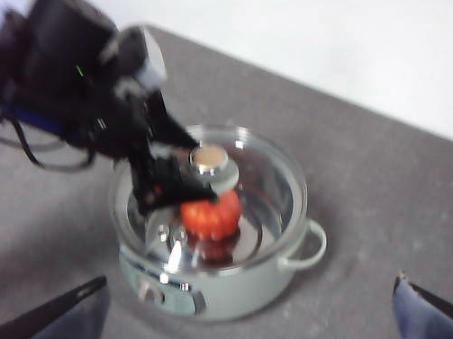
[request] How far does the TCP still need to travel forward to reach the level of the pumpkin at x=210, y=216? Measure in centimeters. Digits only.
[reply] 37.2
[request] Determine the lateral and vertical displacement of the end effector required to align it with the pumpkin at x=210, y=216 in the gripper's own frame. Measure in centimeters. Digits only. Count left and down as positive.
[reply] +5.5, +12.7
